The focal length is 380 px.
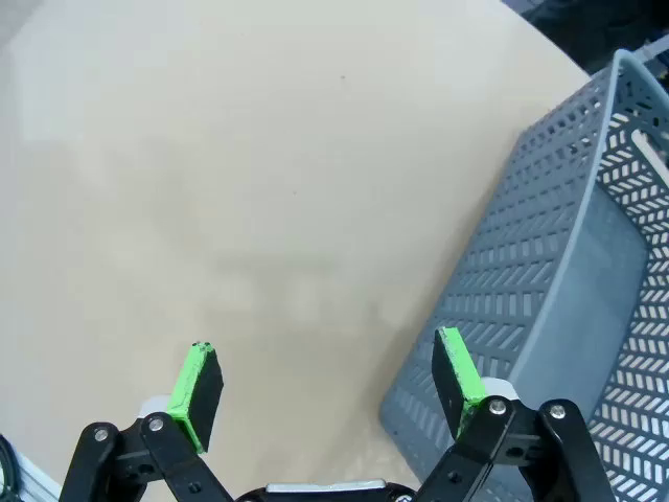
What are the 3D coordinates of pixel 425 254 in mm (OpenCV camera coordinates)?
(65, -5, 266)

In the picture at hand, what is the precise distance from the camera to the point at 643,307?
0.286m

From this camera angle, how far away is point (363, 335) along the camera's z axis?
0.832ft

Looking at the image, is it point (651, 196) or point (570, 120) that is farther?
point (651, 196)

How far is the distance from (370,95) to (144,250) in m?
0.197

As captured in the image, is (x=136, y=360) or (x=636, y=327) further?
(x=636, y=327)

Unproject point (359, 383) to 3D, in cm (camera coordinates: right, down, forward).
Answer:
(1.7, 8.3, 25.0)

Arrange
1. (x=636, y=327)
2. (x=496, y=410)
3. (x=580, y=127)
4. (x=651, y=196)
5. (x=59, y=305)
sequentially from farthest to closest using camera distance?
(x=636, y=327)
(x=651, y=196)
(x=59, y=305)
(x=580, y=127)
(x=496, y=410)

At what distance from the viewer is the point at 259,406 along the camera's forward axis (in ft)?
0.780

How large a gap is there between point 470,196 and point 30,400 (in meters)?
0.372

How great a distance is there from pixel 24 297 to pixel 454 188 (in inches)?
13.10

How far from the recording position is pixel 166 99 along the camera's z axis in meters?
0.243

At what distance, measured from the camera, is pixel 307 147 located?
0.845 ft

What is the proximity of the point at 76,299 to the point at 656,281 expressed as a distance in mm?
503

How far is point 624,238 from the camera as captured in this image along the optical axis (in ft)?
0.978

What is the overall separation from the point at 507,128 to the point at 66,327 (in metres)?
0.378

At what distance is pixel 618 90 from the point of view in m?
0.201

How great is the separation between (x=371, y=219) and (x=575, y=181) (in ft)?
0.450

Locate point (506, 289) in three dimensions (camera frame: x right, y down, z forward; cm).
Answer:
(8.9, 1.4, 18.3)

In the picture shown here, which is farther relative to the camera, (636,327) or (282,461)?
(636,327)

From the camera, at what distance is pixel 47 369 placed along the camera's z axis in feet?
0.695

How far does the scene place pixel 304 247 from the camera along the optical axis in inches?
9.92

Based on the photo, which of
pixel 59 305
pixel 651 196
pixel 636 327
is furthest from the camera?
pixel 636 327
